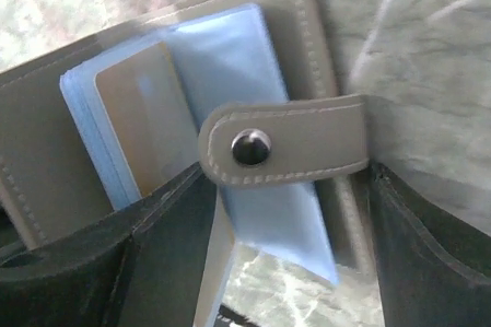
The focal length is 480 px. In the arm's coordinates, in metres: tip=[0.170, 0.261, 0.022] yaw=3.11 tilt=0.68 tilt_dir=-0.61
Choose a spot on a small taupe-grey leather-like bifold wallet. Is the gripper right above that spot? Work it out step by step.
Small taupe-grey leather-like bifold wallet: pixel (294, 141)
Where the gripper would land: (319, 146)
Offset right in the image ~ 0.010 m, after correcting for the viewing angle (in raw pixels, the point is left of the landing spot)
Offset up in the image ~ 0.020 m
Image right, in the arm's axes = (cos(yaw), sin(yaw)) = (cos(3.11), sin(3.11)) = (-1.000, 0.032)
Image up, in the arm's axes = (-sin(yaw), cos(yaw)) = (-0.032, -1.000)
Move = offset right * image right + offset up * image up = 0.010 * (-1.000, 0.032) + 0.020 * (-0.032, -1.000) = (-0.011, -0.020) m
Goal = tip + move = (0.170, 0.261) + (-0.011, -0.020) = (0.159, 0.241) m
Length of the move = sqrt((-0.011)**2 + (-0.020)**2) = 0.023 m
Lined up (within 0.02 m)? 0.023 >= 0.02, so no
